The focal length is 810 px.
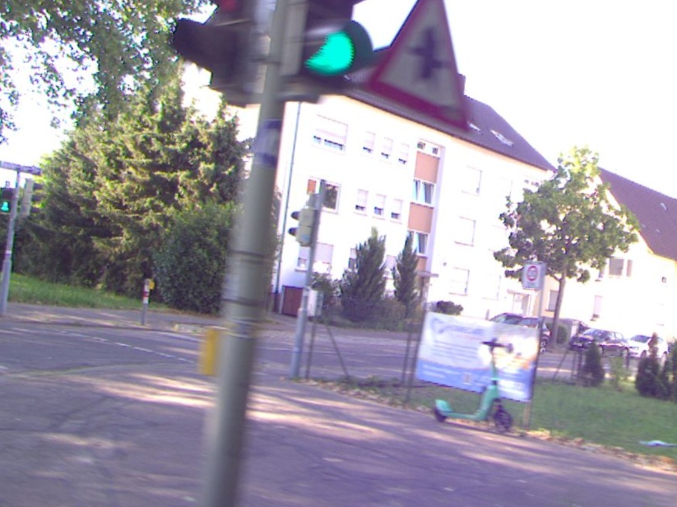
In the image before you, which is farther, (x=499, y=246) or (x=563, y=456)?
(x=499, y=246)

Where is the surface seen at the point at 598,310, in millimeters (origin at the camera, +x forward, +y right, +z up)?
(56699, 18752, -3921)

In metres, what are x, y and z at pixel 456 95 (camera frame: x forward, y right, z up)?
(4.11, 0.60, 0.77)

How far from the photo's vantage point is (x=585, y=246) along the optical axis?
36.2 metres

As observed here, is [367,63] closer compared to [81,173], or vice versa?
[367,63]

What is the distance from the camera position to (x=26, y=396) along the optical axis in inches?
383

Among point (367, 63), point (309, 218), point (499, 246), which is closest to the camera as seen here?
point (367, 63)

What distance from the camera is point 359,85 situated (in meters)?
3.41

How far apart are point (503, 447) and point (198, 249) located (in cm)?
2067

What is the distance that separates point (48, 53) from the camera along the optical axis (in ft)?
92.5

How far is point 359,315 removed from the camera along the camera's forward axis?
1370 inches

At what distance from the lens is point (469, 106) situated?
4.19 meters

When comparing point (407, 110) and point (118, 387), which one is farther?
point (118, 387)

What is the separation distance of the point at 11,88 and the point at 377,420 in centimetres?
2463

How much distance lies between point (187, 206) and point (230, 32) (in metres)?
30.0

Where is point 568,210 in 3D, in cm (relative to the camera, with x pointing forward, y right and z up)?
(3689, 1071, 199)

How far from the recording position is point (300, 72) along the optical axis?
10.5 ft

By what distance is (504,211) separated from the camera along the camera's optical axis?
47305mm

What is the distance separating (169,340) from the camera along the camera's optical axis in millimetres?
20201

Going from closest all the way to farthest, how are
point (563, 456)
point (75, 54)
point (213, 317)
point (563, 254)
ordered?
point (563, 456) < point (75, 54) < point (213, 317) < point (563, 254)

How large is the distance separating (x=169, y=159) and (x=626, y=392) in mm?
20887

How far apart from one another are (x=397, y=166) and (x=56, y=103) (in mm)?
17621

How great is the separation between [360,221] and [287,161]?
3674 centimetres
